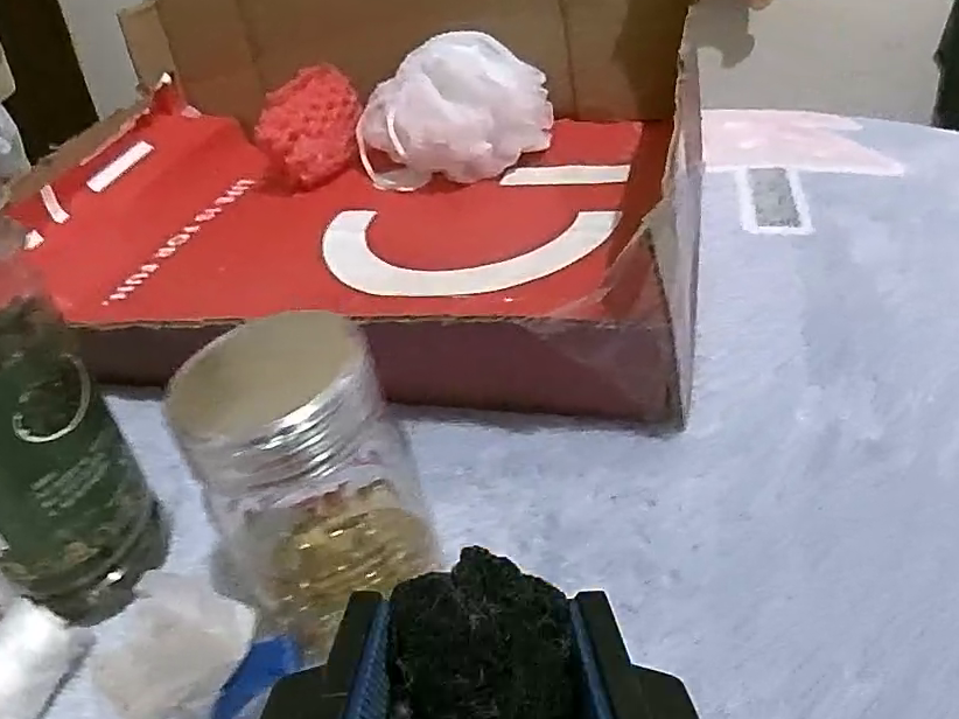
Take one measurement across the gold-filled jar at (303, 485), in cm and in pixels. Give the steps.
Physical size ~ 4.2 cm
Opposite edges: (208, 515), (410, 452)
Size in pixels = sqrt((410 - 208)**2 + (515 - 452)**2) = 212 px
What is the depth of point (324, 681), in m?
0.088
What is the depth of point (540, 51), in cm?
36.9
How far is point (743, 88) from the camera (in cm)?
110.9
